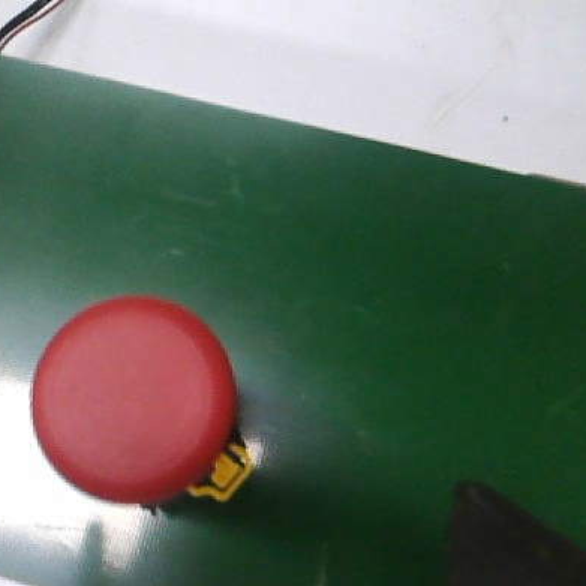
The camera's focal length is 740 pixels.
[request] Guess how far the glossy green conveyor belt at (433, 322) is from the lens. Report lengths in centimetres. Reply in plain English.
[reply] From the lens, the glossy green conveyor belt is about 20.8 cm away.
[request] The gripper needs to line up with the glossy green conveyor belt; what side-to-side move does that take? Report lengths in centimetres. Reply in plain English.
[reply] Taken left-right from the claw, the glossy green conveyor belt is located 6.5 cm to the right.
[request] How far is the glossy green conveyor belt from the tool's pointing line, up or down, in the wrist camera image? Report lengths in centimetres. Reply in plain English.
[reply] The end-effector-frame vertical offset from the gripper line to the glossy green conveyor belt comes out to 0.3 cm up.
